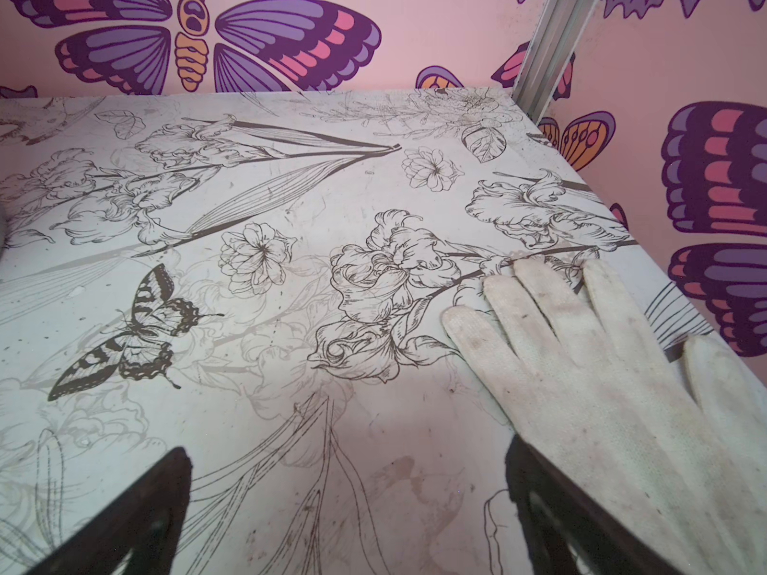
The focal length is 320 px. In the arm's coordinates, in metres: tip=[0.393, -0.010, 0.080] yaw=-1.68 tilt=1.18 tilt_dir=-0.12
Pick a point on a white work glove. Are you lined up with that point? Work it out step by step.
White work glove: at (669, 458)
Going straight down, the gripper lands at: (347, 508)
Gap right in the image ≈ 0.158 m
Gap up in the image ≈ 0.019 m
Image right, in the arm's axes = (cos(yaw), sin(yaw)) = (cos(-1.68), sin(-1.68)) = (-0.109, -0.994)
Image up, in the arm's axes = (-sin(yaw), cos(yaw)) = (0.994, -0.109)
Move = gap right × image right + gap up × image up = 0.158 × (-0.109, -0.994) + 0.019 × (0.994, -0.109) = (0.002, -0.159) m
New position = tip + move = (0.393, -0.010) + (0.002, -0.159) = (0.395, -0.169) m
Distance to move = √(0.002² + (-0.159)²) = 0.159 m
Lined up (within 0.02 m)? 0.159 ≥ 0.02, so no
